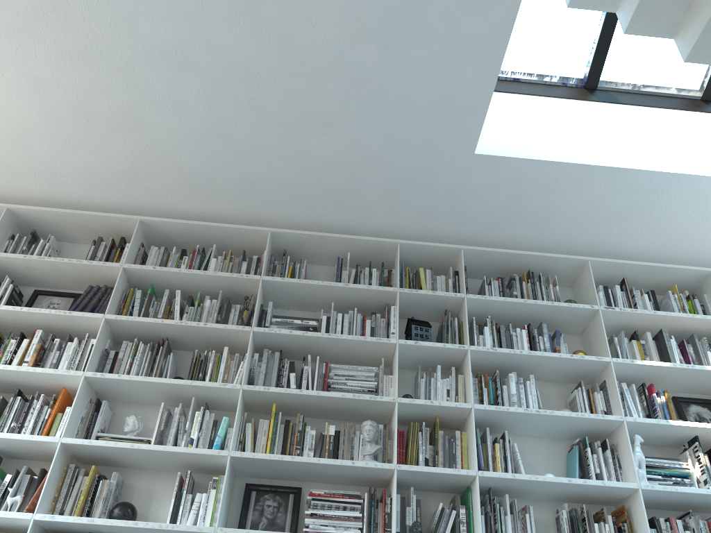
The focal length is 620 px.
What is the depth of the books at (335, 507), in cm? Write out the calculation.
Opposite edges: (310, 505), (360, 508)
Physical span ~ 25.8 cm
Span in pixels = sqrt((360 - 310)**2 + (508 - 505)**2) = 50 px
Depth = focal length * physical span / span in pixels = 620 * 25.8 / 50 = 319.9 cm
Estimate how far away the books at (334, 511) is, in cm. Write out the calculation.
Opposite edges: (307, 510), (360, 514)
Physical span ~ 27.3 cm
Span in pixels = sqrt((360 - 307)**2 + (514 - 510)**2) = 53 px
Depth = focal length * physical span / span in pixels = 620 * 27.3 / 53 = 319.4 cm
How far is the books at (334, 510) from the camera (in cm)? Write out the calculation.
Opposite edges: (308, 511), (361, 511)
Physical span ~ 27.0 cm
Span in pixels = 361 - 308 = 53 px
Depth = focal length * physical span / span in pixels = 620 * 27.0 / 53 = 315.8 cm
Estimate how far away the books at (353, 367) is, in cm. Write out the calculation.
Opposite edges: (329, 366), (377, 369)
Physical span ~ 29.0 cm
Span in pixels = sqrt((377 - 329)**2 + (369 - 366)**2) = 48 px
Depth = focal length * physical span / span in pixels = 620 * 29.0 / 48 = 374.6 cm
